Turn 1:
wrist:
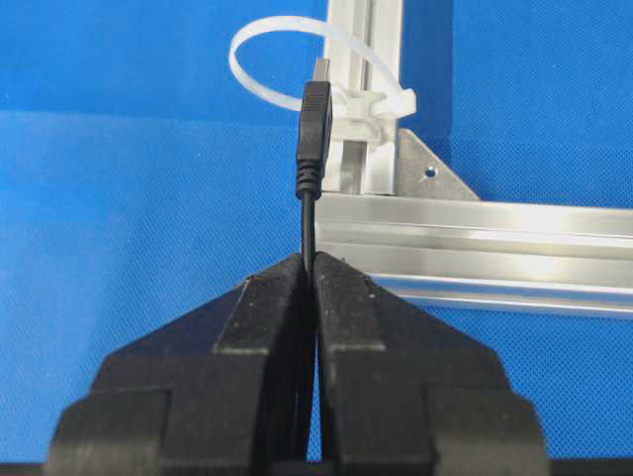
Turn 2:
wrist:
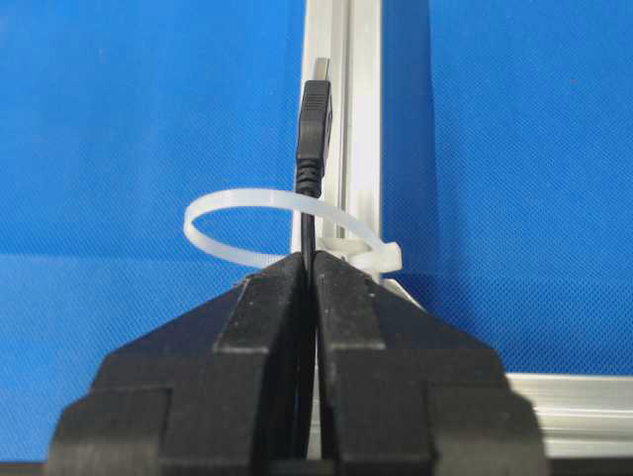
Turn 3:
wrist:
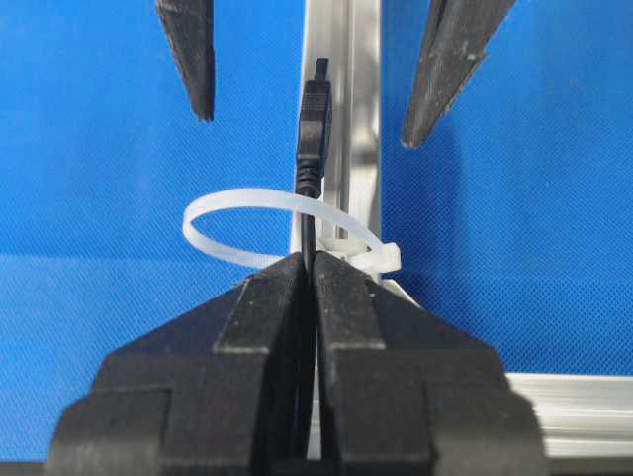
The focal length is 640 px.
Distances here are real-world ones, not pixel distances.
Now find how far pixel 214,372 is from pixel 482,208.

18 cm

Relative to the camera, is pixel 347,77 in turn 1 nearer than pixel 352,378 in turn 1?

no

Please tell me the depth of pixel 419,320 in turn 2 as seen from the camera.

10 cm

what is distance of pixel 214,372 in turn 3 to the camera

8 cm

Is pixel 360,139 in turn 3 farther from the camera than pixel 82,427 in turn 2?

yes

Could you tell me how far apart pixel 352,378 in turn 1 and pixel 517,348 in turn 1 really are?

16 cm

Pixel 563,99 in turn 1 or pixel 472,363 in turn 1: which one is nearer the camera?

pixel 472,363 in turn 1

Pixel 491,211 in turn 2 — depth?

24 cm

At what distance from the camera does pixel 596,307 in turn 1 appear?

21 cm

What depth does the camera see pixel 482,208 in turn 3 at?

24 cm

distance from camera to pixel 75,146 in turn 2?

26 cm

